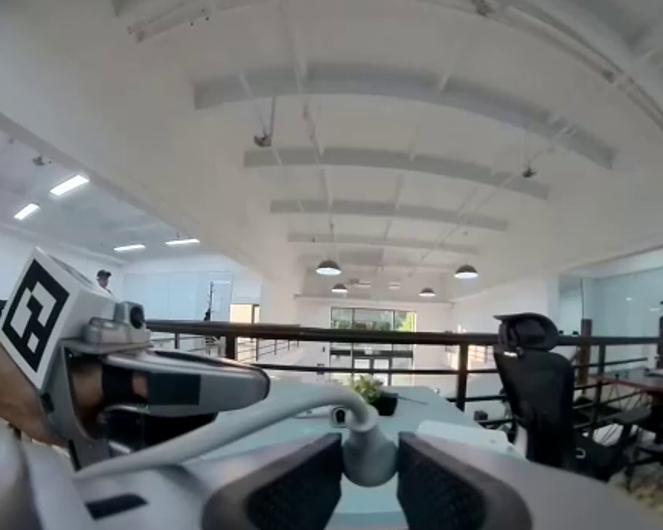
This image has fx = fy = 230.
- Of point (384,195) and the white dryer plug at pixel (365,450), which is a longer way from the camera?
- Point (384,195).
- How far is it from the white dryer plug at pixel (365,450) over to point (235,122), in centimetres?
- About 400.1 centimetres.
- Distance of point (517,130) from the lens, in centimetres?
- About 231.6 centimetres.
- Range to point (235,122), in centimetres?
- About 315.3 centimetres.
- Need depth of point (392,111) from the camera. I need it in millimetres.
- About 2826 millimetres.
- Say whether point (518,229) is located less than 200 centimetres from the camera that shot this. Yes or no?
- No.
